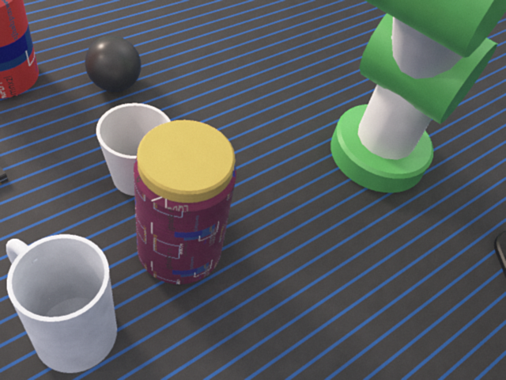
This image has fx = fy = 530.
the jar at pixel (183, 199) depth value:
16 in
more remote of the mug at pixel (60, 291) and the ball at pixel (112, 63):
The ball
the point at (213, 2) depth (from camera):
32 in
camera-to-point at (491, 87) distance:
31 in
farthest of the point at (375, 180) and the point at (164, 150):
The point at (375, 180)
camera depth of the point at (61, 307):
19 in
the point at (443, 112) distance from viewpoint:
20 in
